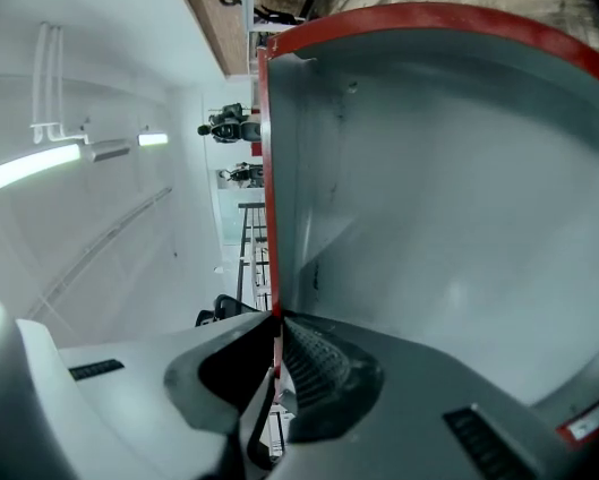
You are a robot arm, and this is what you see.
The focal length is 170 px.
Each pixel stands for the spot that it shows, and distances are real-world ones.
**The spot at (165, 317) is how far from the spot at (233, 303)?**
4.55 meters

**The spot at (171, 150) — depth?**
3.73 meters

**What's the camera's distance to the spot at (186, 80)?**
2.64 meters

**How far apart, point to point, are the spot at (163, 164) and the spot at (133, 292)?**
3.52 meters

